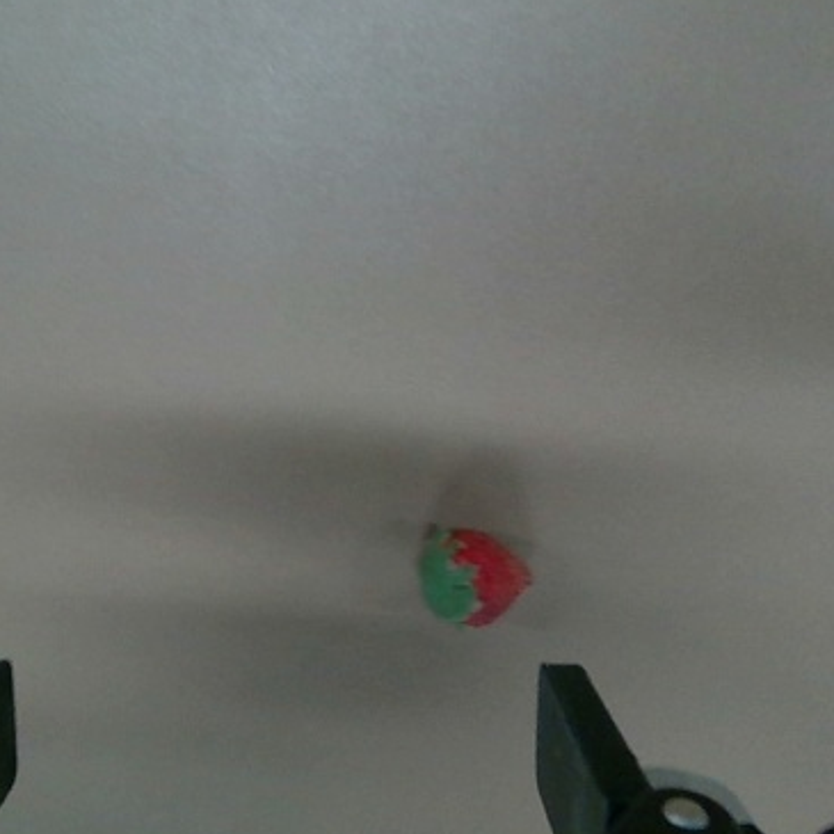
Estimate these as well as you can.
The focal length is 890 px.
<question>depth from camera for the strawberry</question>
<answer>roughly 26.7 centimeters</answer>
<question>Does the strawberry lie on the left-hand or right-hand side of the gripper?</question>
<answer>right</answer>
